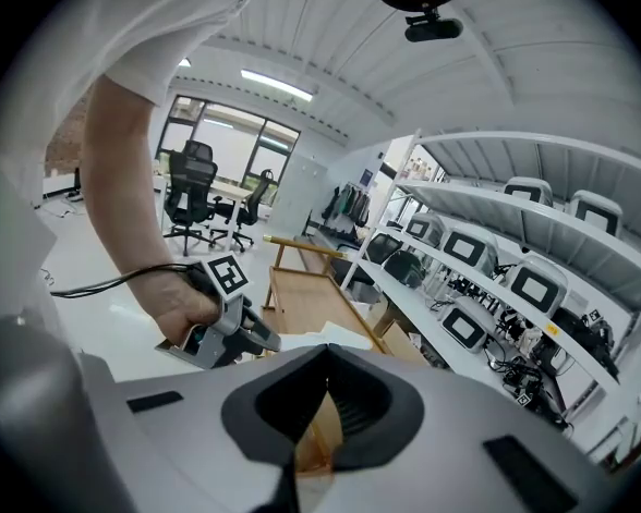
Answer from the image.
### Work out which of the spot at column 295, row 289 and the spot at column 297, row 271 is closer to the camera.
The spot at column 295, row 289

### distance from camera to the spot at column 357, row 301?
84.5 inches

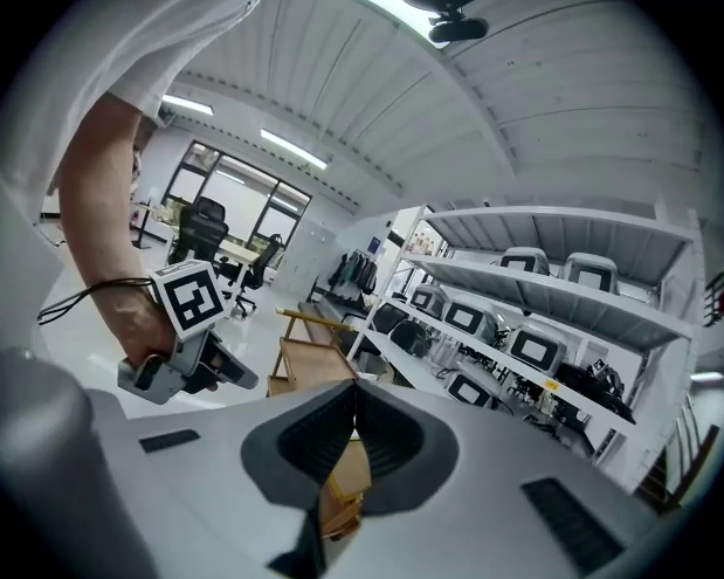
### Work out which of the spot at column 335, row 232 and the spot at column 432, row 296 is closer to the camera.
The spot at column 432, row 296

### distance from camera to the spot at column 433, row 152?
70.0 inches

